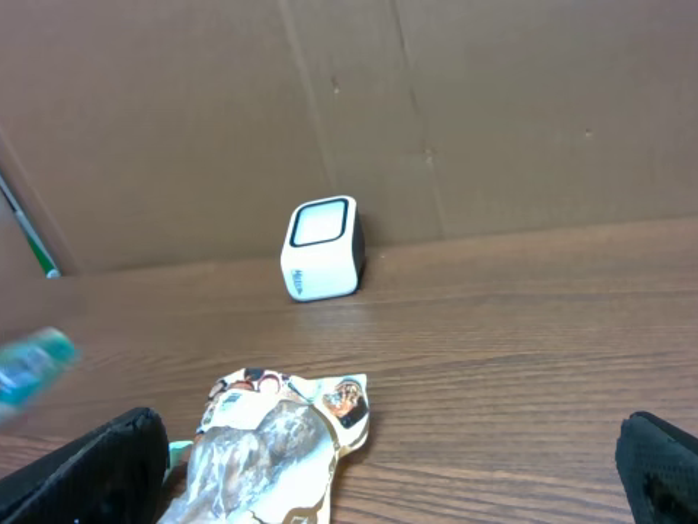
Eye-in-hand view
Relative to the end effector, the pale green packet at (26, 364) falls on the left.
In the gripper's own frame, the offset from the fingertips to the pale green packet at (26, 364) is 0.236 m left, 0.113 m down and 0.170 m forward.
